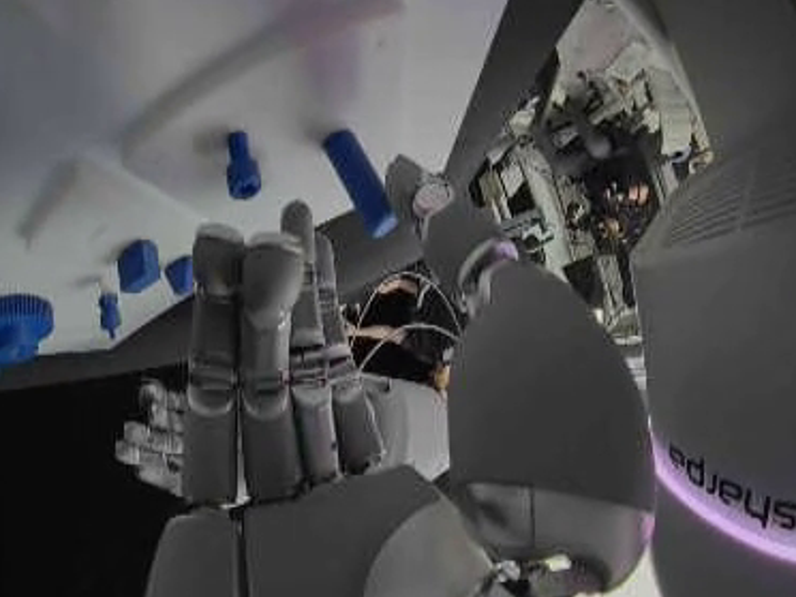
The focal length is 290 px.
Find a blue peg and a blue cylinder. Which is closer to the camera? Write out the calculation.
Blue peg: pixel (242, 165), depth ≈ 9.3 cm
Blue cylinder: pixel (360, 180), depth ≈ 12.3 cm
Compare the depths: 9.3 < 12.3
Answer: blue peg
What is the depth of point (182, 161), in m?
0.092
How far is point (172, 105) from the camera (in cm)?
7.1
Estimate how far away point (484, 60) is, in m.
0.122
